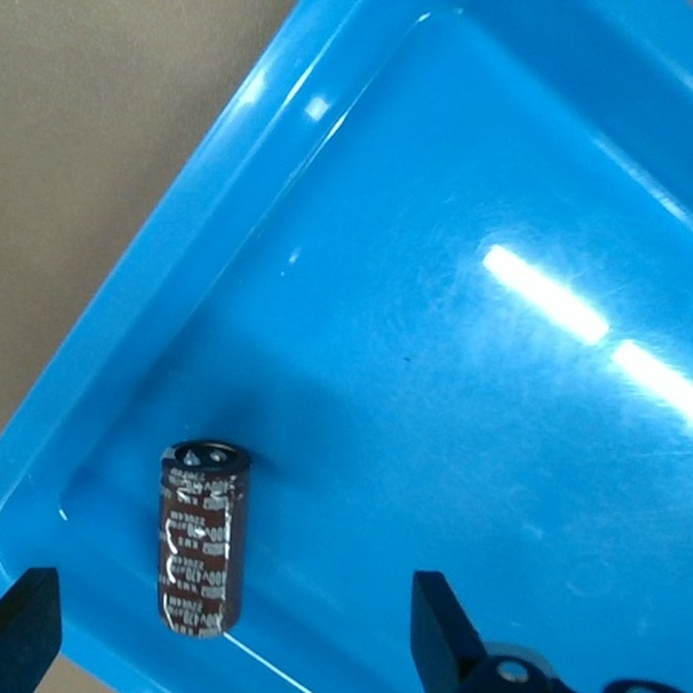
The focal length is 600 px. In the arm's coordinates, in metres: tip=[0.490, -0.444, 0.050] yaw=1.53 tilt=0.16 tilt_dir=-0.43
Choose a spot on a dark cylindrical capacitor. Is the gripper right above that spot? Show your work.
Dark cylindrical capacitor: at (204, 471)
Going straight down, the gripper lands at: (248, 539)
Error right in the image ≈ -0.013 m
Error up in the image ≈ 0.026 m
Image right, in the arm's axes = (cos(yaw), sin(yaw)) = (cos(1.53), sin(1.53)) = (0.041, 0.999)
Image up, in the arm's axes = (-sin(yaw), cos(yaw)) = (-0.999, 0.041)
Move = error right × image right + error up × image up = -0.013 × (0.041, 0.999) + 0.026 × (-0.999, 0.041) = (-0.027, -0.012) m
Goal = tip + move = (0.490, -0.444) + (-0.027, -0.012) = (0.463, -0.456) m
Length of the move = √((-0.027)² + (-0.012)²) = 0.030 m
Lined up (within 0.02 m)? 0.030 ≥ 0.02, so no
